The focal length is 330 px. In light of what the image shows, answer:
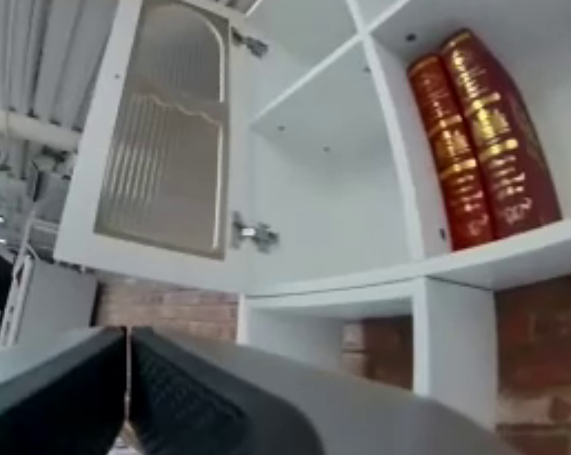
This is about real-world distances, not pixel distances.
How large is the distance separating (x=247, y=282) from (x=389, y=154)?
14.34 inches

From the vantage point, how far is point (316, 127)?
66.9 centimetres

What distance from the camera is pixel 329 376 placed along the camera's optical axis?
9.2 centimetres

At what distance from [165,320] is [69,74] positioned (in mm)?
2062

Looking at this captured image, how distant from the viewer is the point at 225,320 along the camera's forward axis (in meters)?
1.109

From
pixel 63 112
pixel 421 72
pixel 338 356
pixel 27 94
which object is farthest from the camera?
pixel 63 112

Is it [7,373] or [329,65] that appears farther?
[329,65]

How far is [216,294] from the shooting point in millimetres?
1183

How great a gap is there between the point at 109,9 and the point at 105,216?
6.281 feet

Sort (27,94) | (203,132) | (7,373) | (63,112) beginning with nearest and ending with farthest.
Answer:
(7,373) → (203,132) → (27,94) → (63,112)

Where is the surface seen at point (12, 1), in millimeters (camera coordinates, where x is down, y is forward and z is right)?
(-1399, 1271, -1532)

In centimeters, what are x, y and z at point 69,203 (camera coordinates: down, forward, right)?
(-2.6, 38.9, -28.3)

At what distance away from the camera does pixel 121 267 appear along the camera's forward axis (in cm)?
42.0

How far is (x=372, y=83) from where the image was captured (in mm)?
558

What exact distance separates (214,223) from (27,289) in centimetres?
215.8

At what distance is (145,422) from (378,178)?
2.151 feet

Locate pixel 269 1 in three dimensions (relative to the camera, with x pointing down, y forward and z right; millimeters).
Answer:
(-510, 699, 4)

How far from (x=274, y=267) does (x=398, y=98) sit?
0.320 m

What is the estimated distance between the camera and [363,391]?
86mm

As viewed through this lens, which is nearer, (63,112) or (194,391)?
(194,391)

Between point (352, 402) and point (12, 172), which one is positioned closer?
point (352, 402)

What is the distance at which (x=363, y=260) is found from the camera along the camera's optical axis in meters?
0.686

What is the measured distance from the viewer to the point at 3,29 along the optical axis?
1.480 meters
